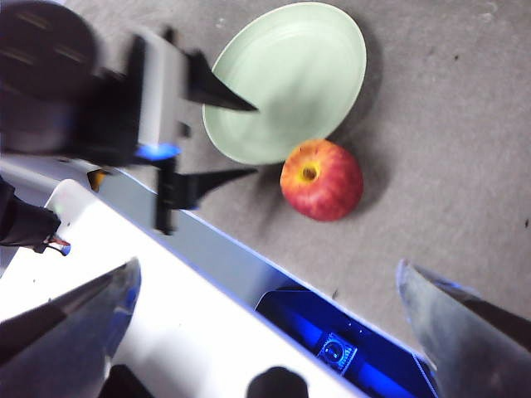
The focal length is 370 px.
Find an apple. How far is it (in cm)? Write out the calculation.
Location: (323, 178)
Opposite edges: (285, 162), (359, 199)
Span in the image = √((359 - 285)² + (199 - 162)²) = 83 px
True span ≈ 7.2 cm
Distance from the camera = focal length × true span / span in the image = 370 × 7.2 / 83 = 32.1 cm
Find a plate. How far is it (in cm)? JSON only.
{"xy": [286, 79], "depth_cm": 44.2}
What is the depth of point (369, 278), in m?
0.33
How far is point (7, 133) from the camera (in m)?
0.20
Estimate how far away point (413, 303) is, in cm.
12.0
